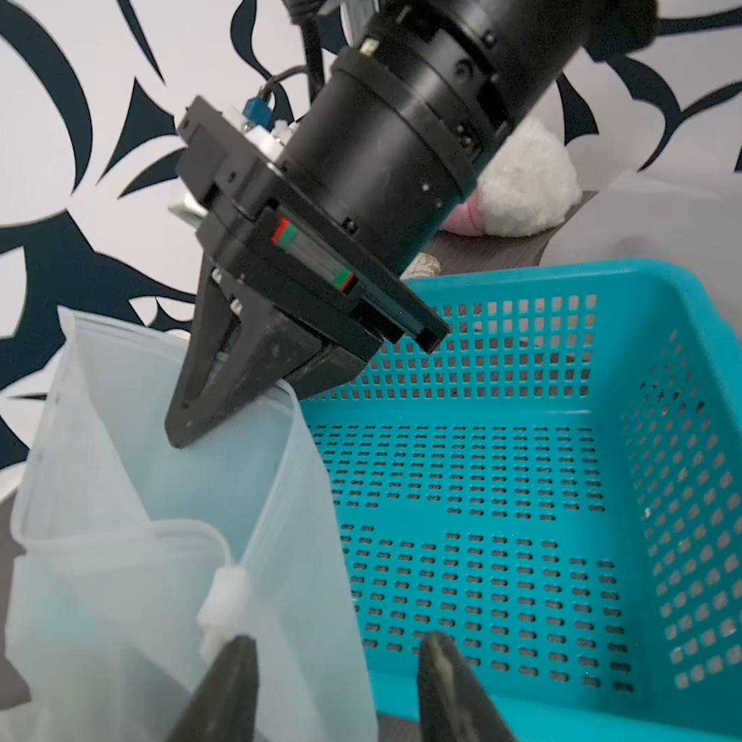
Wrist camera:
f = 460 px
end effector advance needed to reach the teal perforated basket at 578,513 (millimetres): 179
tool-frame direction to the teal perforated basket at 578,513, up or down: down
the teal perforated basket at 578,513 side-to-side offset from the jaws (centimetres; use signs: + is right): 16
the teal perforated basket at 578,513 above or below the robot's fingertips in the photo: above
